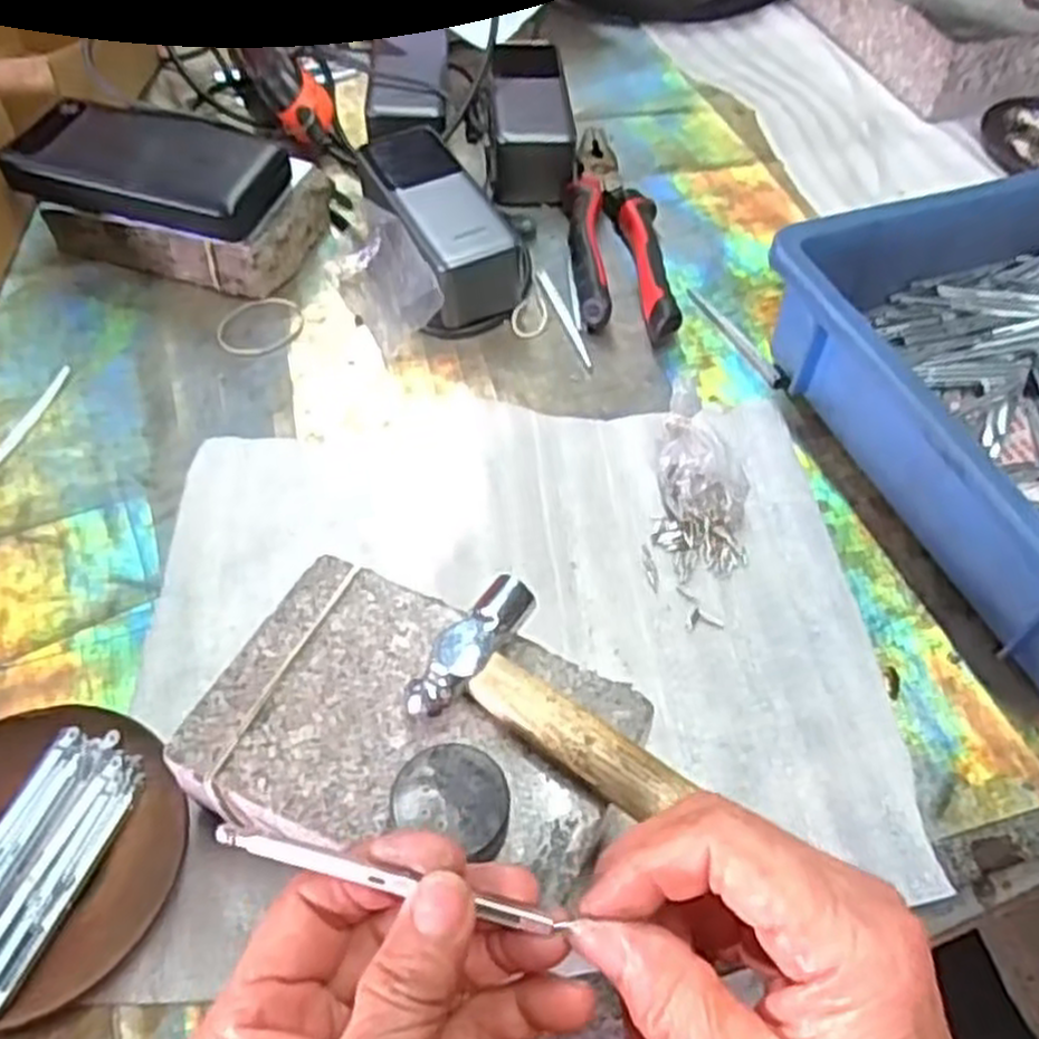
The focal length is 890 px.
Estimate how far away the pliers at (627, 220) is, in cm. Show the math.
Edges: (600, 129), (652, 345)
Actual size across the view ≈ 14.8 cm
Size in pixels = √((652 − 600)² + (345 − 129)²) = 222 px
Depth = focal length × actual size ÷ size in pixels = 890 × 14.8 ÷ 222 = 59.3 cm
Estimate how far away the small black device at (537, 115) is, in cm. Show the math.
Edges: (531, 42), (533, 206)
Actual size across the view ≈ 11.6 cm
Size in pixels = √((533 − 531)² + (206 − 42)²) = 164 px
Depth = focal length × actual size ÷ size in pixels = 890 × 11.6 ÷ 164 = 63.0 cm
